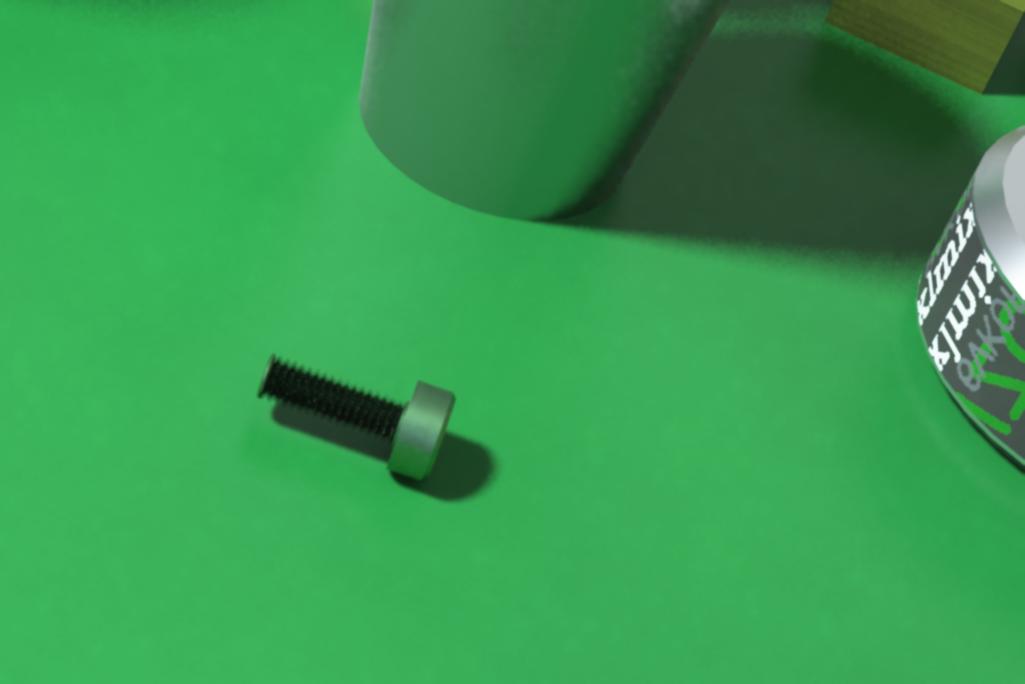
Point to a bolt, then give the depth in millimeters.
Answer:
(400, 424), 386 millimeters

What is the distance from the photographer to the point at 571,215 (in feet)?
1.49

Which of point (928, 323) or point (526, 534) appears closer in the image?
point (526, 534)

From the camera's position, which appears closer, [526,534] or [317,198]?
[526,534]

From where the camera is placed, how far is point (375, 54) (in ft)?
1.46

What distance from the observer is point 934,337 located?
1.466 ft

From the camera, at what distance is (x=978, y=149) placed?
51.3cm

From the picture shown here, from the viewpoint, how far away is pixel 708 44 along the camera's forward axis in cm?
51.2

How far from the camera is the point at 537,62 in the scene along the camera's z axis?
1.378ft

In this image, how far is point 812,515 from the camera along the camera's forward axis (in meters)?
0.41

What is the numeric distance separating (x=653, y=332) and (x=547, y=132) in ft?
0.13

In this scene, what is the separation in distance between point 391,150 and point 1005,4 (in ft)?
0.48

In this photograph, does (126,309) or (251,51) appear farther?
(251,51)

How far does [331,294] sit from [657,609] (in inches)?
3.20

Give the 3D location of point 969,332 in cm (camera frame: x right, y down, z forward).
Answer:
(8.2, -0.2, 43.6)

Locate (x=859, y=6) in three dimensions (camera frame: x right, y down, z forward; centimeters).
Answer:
(7.5, -7.3, 52.7)

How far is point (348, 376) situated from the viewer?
15.96 inches

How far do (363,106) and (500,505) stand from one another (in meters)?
0.10
